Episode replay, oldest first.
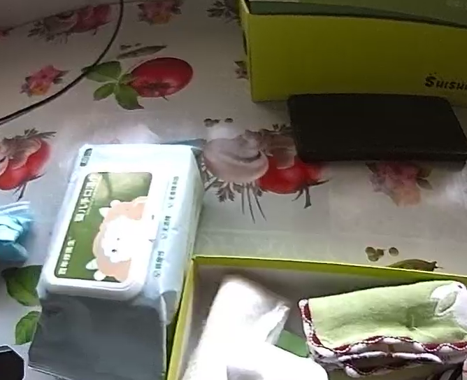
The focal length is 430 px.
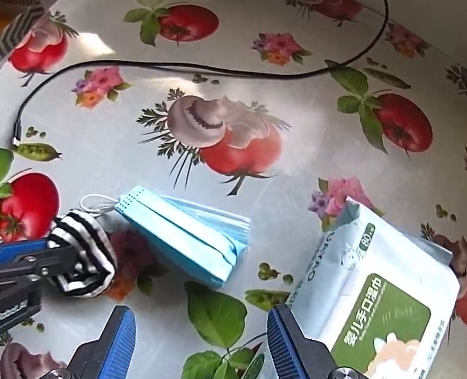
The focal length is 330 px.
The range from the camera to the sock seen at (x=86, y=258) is 19.8 cm.
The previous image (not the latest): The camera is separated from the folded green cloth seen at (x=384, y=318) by 23.8 cm.
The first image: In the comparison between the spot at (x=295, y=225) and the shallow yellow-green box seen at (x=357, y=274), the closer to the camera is the shallow yellow-green box seen at (x=357, y=274).
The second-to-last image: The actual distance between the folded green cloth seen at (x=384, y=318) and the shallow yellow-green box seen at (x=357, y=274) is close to 3.5 cm.
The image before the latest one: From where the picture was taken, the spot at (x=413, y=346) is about 22.1 cm away.
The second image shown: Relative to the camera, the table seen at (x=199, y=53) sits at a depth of 30.5 cm.
